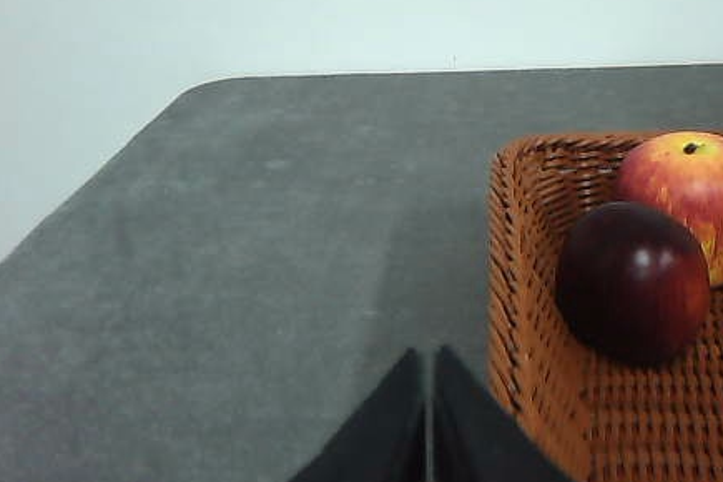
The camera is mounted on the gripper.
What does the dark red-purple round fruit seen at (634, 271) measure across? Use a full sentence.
The real width of the dark red-purple round fruit seen at (634, 271) is roughly 2.5 in.
